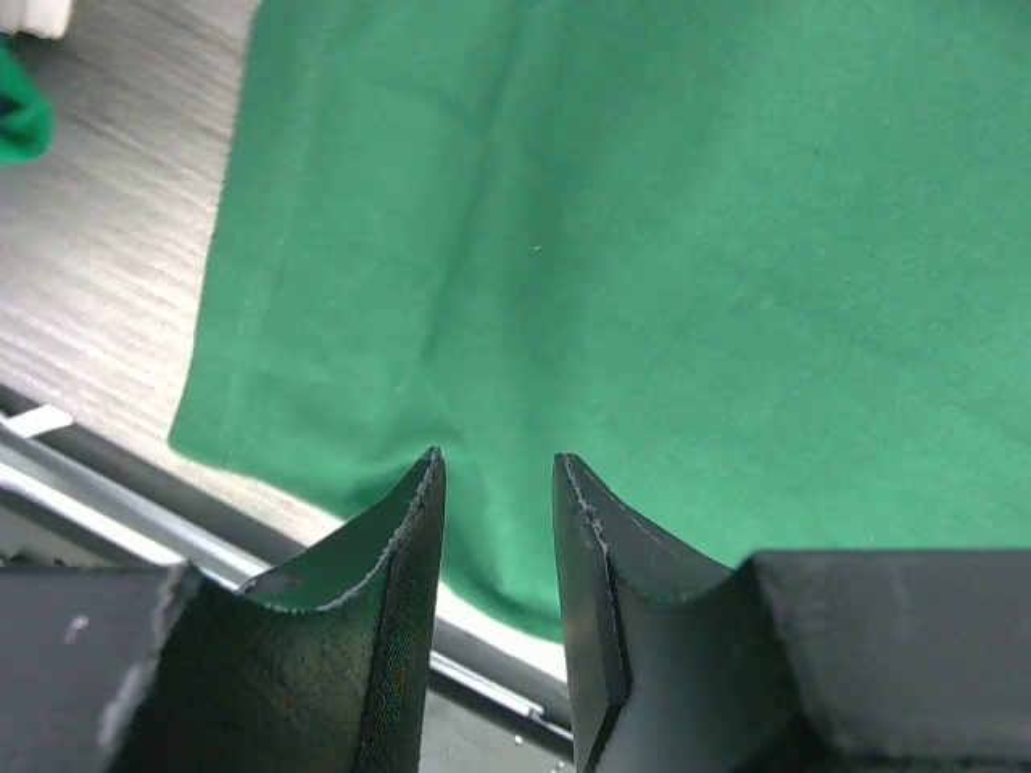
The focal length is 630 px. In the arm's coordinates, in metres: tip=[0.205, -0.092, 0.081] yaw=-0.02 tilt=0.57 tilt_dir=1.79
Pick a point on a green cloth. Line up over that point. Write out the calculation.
Green cloth: pixel (696, 245)
Going straight down, the gripper lands at: (535, 379)
Error right in the picture: about 0.049 m
Error up in the picture: about 0.046 m
Picture right, in the arm's axes = (cos(yaw), sin(yaw)) = (cos(-0.02), sin(-0.02)) = (1.000, -0.020)
Picture up, in the arm's axes = (-sin(yaw), cos(yaw)) = (0.020, 1.000)
Move = error right * picture right + error up * picture up = 0.049 * (1.000, -0.020) + 0.046 * (0.020, 1.000) = (0.050, 0.045) m
Goal = tip + move = (0.205, -0.092) + (0.050, 0.045) = (0.255, -0.047) m
Distance to move = sqrt(0.050^2 + 0.045^2) = 0.067 m
Lined up before the move (within 0.02 m)? 0.067 >= 0.02, so no
